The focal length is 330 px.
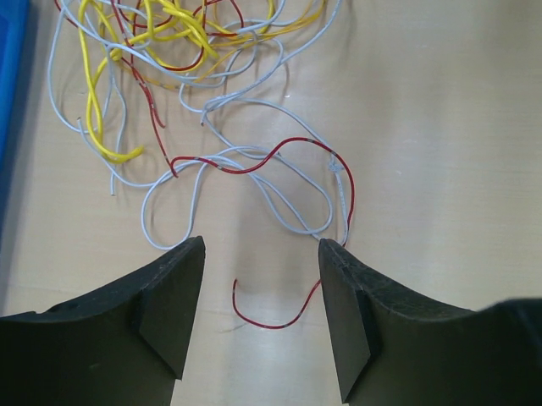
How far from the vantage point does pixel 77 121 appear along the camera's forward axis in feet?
0.73

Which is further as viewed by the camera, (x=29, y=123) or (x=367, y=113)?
(x=29, y=123)

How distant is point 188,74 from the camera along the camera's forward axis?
0.697 feet

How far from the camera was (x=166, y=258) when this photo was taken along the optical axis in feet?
0.38

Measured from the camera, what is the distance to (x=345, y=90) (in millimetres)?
201

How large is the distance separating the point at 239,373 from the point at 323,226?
10.6cm

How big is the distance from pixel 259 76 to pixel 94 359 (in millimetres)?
186

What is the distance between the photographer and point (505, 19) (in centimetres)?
18.8

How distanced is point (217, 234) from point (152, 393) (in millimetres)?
127

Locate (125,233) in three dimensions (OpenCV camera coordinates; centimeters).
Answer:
(-9.8, 1.7, 21.8)

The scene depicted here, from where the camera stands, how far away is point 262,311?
0.21m

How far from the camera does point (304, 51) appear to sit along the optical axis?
20.4 cm

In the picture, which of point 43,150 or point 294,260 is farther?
point 43,150

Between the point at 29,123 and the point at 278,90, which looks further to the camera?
the point at 29,123

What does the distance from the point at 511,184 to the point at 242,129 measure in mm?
161

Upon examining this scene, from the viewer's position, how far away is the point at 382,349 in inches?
2.53

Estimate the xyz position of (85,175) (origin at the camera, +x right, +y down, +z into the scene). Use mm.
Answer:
(-128, -22, 223)

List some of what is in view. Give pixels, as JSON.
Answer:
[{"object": "cables", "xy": [182, 34]}]
